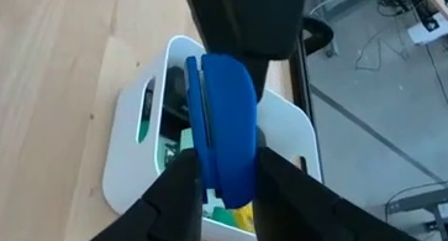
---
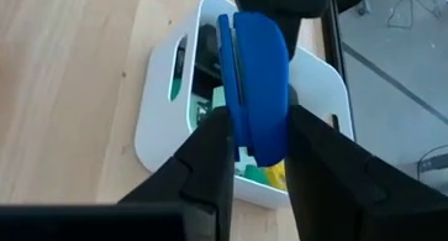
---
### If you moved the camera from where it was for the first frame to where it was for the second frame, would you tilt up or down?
down

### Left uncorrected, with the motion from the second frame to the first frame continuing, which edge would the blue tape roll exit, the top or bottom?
bottom

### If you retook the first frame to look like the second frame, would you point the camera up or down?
down

